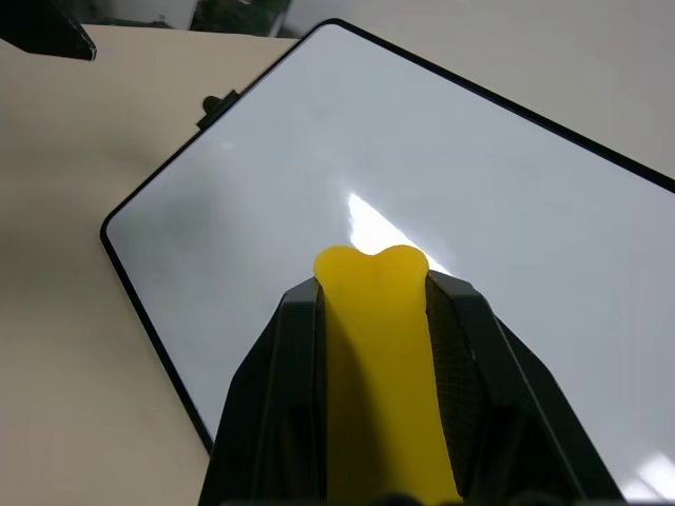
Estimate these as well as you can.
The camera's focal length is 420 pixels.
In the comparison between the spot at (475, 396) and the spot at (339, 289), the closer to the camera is the spot at (475, 396).
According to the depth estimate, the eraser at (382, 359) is 89 mm from the camera.
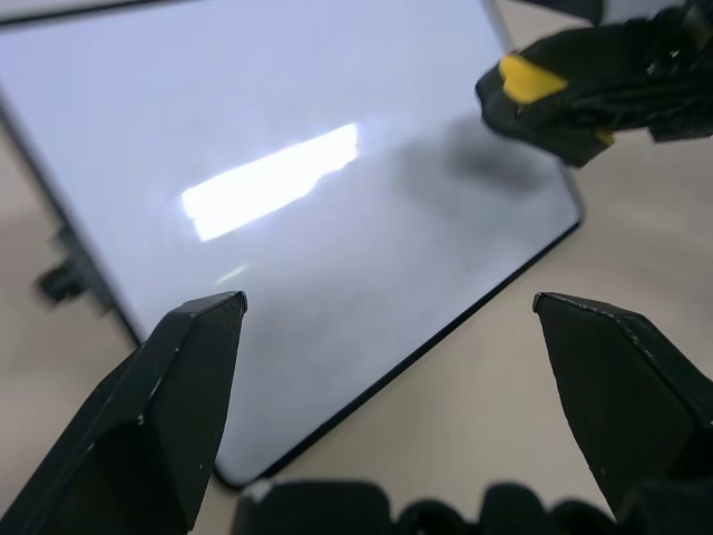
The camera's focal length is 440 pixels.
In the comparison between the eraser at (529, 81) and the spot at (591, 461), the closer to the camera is the spot at (591, 461).
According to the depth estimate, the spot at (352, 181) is 228 mm from the camera.
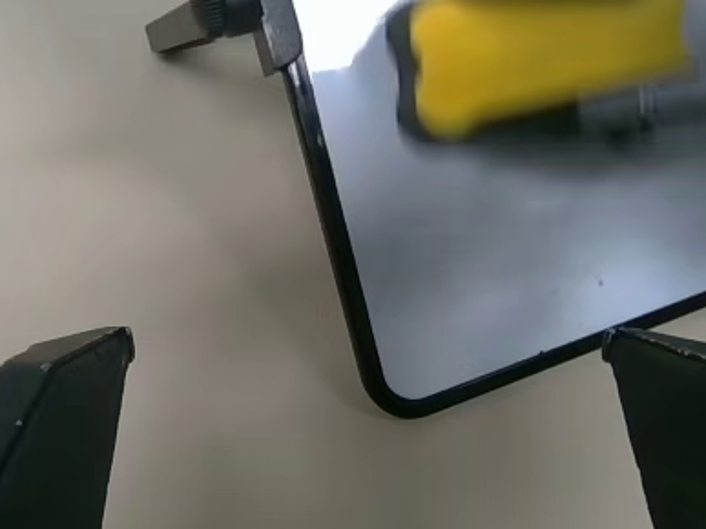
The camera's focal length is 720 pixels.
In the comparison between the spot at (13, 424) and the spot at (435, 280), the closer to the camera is the spot at (13, 424).
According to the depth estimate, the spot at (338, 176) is 172 mm from the camera.
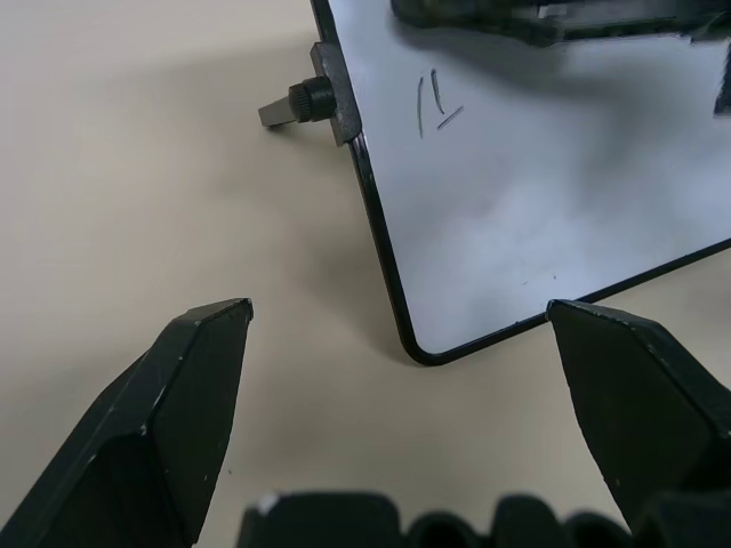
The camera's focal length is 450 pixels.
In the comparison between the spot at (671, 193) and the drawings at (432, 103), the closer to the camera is the drawings at (432, 103).
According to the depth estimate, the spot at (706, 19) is 137 mm from the camera.
